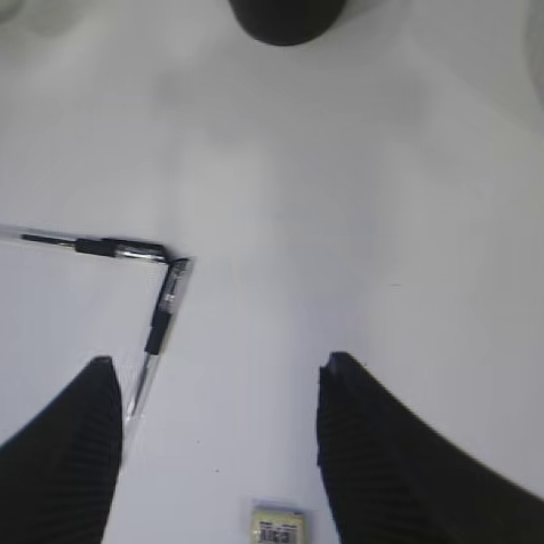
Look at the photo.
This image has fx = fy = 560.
the eraser at (278,529) fingertip range: 27 cm
forward distance from fingertips along the approach axis to the pens at (71,242): 27 cm
the pens at (71,242) L/R of the fingertips: left
